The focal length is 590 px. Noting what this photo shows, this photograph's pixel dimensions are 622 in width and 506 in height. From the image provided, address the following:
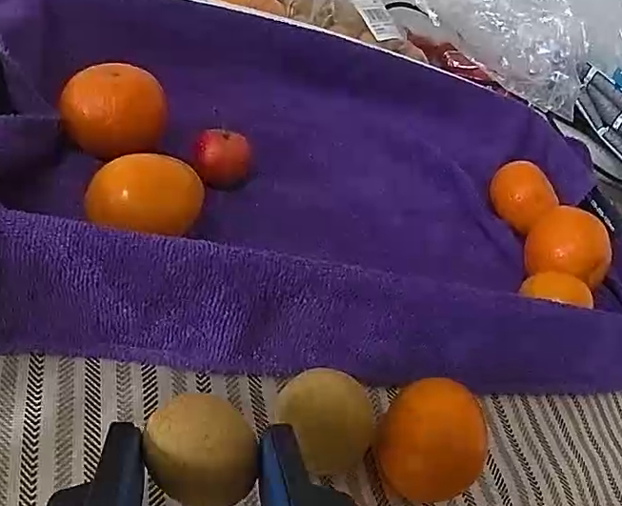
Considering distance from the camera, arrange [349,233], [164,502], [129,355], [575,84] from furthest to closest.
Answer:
1. [575,84]
2. [349,233]
3. [129,355]
4. [164,502]

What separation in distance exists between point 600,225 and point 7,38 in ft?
0.874

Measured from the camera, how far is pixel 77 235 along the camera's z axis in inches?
5.27

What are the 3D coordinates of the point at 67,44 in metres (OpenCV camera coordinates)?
(-0.114, -0.104, 0.255)

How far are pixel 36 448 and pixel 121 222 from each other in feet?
0.229

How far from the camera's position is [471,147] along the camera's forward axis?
1.125 feet

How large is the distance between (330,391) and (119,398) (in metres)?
0.056

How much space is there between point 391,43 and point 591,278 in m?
0.232

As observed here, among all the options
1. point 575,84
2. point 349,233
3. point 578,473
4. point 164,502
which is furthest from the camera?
point 575,84

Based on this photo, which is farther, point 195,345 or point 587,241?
point 587,241

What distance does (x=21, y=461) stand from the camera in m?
0.121

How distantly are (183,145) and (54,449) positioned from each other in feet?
0.476

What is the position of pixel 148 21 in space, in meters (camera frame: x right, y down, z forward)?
(-0.081, -0.123, 0.282)

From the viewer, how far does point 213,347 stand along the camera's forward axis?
15.8 centimetres

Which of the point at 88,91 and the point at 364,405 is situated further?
the point at 88,91

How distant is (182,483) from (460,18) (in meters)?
0.392

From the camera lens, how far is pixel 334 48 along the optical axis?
0.328 meters

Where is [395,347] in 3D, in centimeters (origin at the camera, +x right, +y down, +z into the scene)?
(2.6, 2.8, 17.6)

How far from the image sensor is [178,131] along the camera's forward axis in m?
0.246

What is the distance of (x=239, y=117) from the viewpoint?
0.897ft

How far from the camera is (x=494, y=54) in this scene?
398 mm

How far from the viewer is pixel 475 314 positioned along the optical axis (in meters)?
0.181

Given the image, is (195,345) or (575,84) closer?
(195,345)
